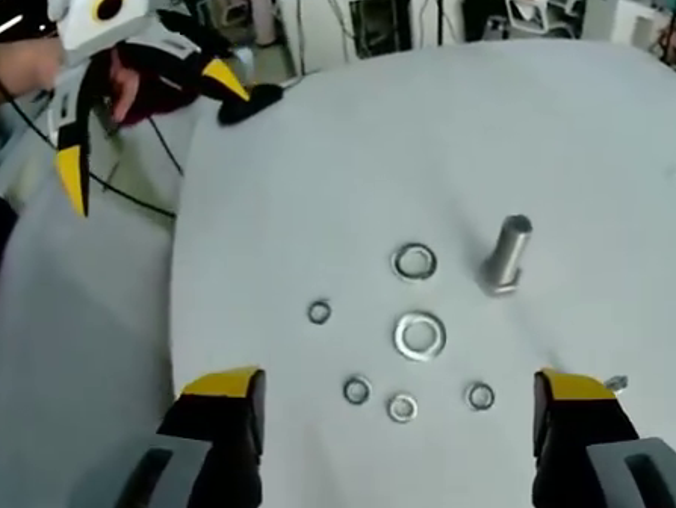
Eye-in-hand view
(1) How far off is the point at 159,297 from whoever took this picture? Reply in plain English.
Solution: The camera depth at the point at 159,297 is 280 millimeters.
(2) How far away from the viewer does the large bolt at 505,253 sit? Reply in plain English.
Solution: The camera depth at the large bolt at 505,253 is 173 millimeters.
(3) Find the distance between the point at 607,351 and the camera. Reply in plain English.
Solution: The point at 607,351 has a depth from the camera of 162 millimeters.
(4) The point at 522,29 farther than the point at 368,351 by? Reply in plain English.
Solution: The point at 522,29 is more remote from the camera than the point at 368,351 by 1304 millimeters.
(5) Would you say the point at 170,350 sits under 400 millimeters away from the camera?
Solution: Yes
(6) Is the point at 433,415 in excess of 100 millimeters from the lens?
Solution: Yes
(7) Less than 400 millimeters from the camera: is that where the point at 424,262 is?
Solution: Yes
